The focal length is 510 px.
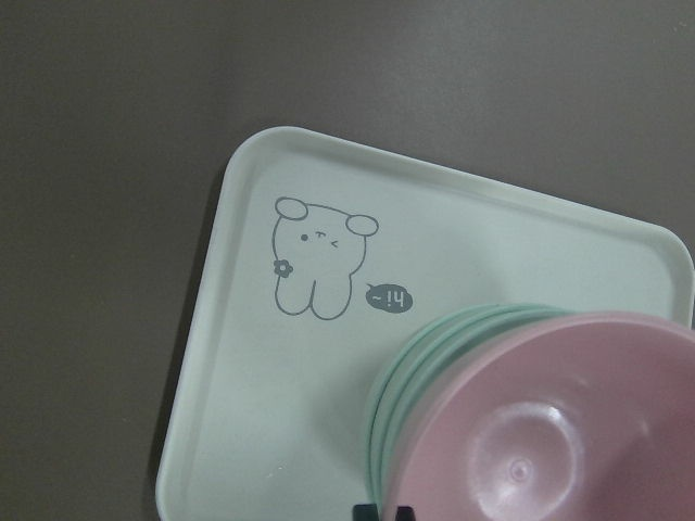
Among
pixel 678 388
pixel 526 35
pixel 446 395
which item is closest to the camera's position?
pixel 446 395

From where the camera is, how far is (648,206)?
13.44 inches

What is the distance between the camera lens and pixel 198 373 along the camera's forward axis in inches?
10.14

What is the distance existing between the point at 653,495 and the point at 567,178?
0.19m

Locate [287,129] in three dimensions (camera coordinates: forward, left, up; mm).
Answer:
(272, 33, 72)

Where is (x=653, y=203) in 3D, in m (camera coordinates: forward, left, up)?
(0.343, -0.207, 0.041)

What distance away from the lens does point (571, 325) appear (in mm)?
183

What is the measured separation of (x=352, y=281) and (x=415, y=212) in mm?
56

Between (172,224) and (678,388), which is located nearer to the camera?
(678,388)

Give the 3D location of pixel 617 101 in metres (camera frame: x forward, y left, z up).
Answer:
(0.340, -0.182, 0.109)

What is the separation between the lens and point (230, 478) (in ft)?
0.85

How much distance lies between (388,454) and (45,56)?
0.25 meters

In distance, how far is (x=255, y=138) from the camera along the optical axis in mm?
267

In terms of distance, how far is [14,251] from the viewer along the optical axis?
24.3 centimetres

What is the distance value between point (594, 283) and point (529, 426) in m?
0.14

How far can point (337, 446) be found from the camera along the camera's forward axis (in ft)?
0.91

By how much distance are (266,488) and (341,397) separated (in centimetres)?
6.1

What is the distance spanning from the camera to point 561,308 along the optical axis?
0.31 metres

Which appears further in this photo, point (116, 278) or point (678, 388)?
point (116, 278)

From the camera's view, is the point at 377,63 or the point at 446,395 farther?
the point at 377,63

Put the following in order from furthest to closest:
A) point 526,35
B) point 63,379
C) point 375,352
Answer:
1. point 526,35
2. point 375,352
3. point 63,379

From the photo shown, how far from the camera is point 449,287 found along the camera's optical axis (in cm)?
29.9

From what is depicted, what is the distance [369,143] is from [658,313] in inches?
8.81
